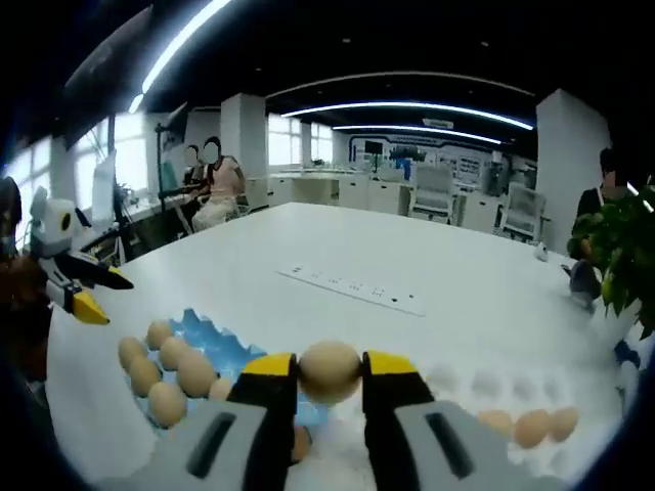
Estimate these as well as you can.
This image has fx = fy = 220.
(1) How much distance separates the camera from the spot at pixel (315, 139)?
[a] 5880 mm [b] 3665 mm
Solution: [a] 5880 mm
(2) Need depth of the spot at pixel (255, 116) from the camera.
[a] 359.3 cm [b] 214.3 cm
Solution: [a] 359.3 cm
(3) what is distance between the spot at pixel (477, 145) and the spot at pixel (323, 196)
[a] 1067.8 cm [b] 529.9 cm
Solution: [b] 529.9 cm
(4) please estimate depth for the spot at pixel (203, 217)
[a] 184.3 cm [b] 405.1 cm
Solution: [a] 184.3 cm
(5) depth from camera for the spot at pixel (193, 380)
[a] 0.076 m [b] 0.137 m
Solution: [b] 0.137 m
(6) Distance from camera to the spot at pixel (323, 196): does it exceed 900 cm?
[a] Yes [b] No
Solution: [b] No
